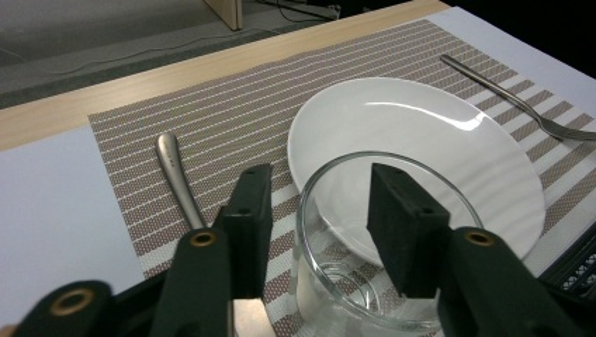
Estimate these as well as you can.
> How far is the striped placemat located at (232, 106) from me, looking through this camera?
0.290 m.
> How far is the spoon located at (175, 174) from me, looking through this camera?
0.228 m.
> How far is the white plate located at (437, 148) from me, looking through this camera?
0.269 m.
